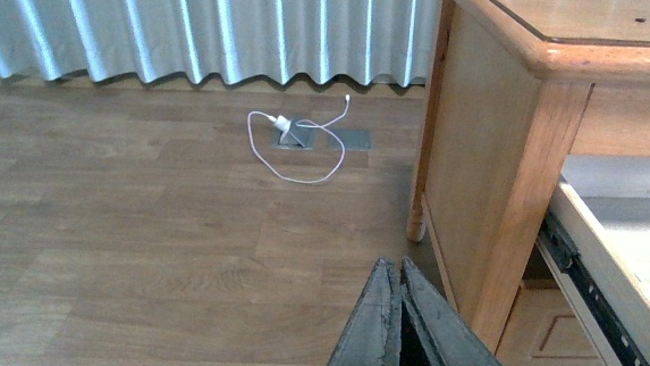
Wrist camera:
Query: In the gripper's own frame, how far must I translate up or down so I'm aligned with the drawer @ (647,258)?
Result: down by 20.3cm
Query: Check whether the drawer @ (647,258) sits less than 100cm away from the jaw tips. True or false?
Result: true
